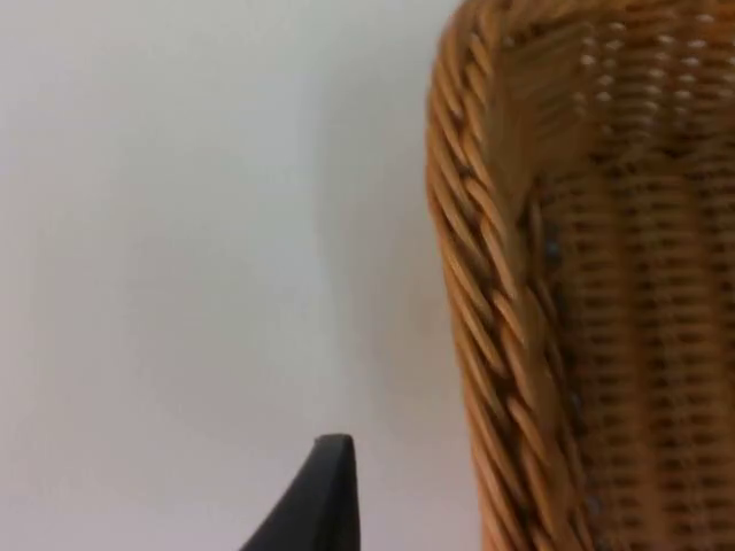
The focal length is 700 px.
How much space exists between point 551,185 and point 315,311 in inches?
3.32

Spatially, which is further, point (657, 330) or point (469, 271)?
point (657, 330)

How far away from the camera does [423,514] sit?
20.1 centimetres

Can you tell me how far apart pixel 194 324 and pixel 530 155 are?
11.5 cm

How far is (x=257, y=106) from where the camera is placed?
0.235m

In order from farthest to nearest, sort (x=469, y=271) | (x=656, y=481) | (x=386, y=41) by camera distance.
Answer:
1. (x=386, y=41)
2. (x=656, y=481)
3. (x=469, y=271)

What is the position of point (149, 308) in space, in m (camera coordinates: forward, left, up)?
(0.218, 0.068, -0.006)

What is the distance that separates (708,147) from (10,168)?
0.223m

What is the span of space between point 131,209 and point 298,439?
91mm

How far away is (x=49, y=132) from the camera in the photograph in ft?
0.768

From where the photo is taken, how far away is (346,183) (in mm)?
227

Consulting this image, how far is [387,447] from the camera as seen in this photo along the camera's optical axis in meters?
0.206

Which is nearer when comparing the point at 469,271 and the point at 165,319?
the point at 469,271

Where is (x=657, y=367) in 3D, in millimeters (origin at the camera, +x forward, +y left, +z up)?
(209, -84, -23)

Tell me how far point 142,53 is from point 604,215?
0.162 metres

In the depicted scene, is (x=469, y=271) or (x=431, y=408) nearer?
(x=469, y=271)

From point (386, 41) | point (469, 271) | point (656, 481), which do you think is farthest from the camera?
point (386, 41)

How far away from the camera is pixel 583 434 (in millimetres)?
204

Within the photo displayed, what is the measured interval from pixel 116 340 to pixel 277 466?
63 mm

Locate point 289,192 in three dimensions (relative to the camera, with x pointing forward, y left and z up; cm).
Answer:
(22.7, 2.6, 3.1)

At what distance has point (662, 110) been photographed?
219 mm

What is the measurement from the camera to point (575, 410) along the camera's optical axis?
0.206 meters

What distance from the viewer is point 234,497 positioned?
7.99 inches
